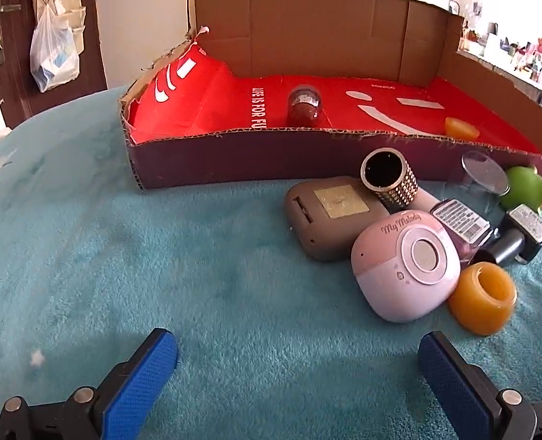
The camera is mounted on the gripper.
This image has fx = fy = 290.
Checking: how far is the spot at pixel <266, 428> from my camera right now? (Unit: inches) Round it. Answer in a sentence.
The spot at pixel <266, 428> appears at a camera distance of 3 inches.

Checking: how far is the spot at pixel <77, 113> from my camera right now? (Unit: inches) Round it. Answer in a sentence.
The spot at pixel <77, 113> appears at a camera distance of 13 inches.

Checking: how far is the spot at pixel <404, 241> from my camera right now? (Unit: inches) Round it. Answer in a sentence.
The spot at pixel <404, 241> appears at a camera distance of 4 inches.

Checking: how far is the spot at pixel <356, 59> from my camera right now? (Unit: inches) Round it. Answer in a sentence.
The spot at pixel <356, 59> appears at a camera distance of 14 inches.

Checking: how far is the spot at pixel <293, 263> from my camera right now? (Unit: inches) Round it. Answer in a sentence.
The spot at pixel <293, 263> appears at a camera distance of 5 inches.

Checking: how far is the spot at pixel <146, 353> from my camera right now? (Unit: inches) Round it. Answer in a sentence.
The spot at pixel <146, 353> appears at a camera distance of 3 inches.

